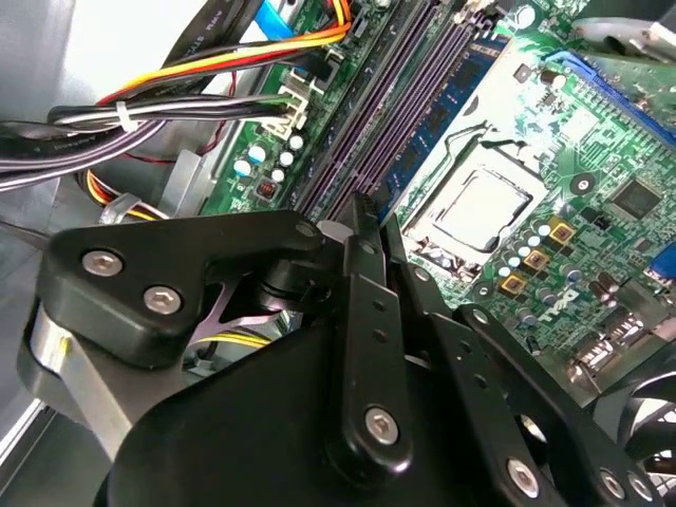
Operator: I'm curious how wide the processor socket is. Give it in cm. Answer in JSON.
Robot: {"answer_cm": 5.5}
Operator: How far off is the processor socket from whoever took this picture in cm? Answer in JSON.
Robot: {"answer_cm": 20.3}
